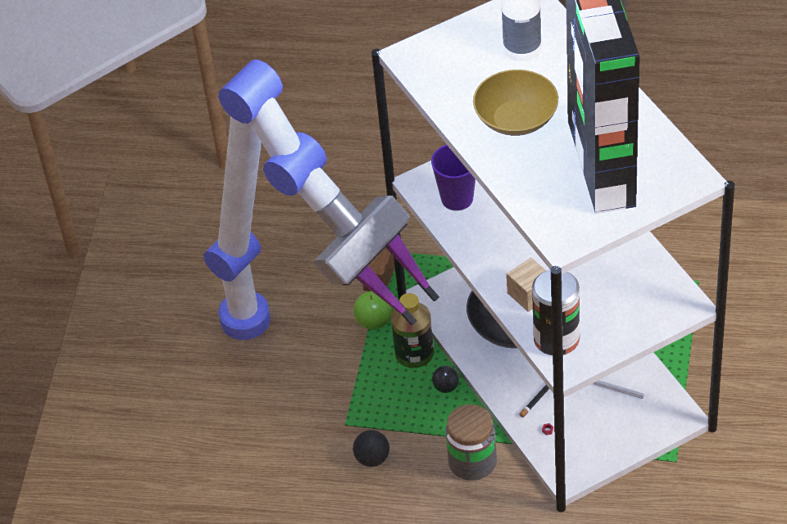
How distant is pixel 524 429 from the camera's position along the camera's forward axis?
132.89 inches

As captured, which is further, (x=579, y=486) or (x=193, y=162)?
(x=193, y=162)

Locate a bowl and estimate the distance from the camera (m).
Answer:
(516,101), 3.061 m

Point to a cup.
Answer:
(452, 179)

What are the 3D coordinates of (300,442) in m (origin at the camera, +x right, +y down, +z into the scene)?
(-0.145, 0.281, 3.411)

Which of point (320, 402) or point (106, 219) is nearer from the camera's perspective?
point (320, 402)

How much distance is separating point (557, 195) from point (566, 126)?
0.13 meters

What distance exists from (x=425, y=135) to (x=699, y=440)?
58.32 inches

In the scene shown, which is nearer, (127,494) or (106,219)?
(127,494)

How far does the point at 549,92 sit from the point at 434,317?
1.996 feet

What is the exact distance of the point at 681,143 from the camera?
117.88 inches

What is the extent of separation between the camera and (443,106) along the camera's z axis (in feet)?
10.08

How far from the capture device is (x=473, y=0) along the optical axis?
16.192 feet

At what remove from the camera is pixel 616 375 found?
3.43 metres

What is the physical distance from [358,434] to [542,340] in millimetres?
441

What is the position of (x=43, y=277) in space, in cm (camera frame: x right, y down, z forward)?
(-71.9, 3.1, 449.7)

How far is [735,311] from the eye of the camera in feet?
11.54

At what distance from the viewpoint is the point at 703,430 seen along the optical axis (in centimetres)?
336.0

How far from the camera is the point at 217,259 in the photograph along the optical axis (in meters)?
3.41
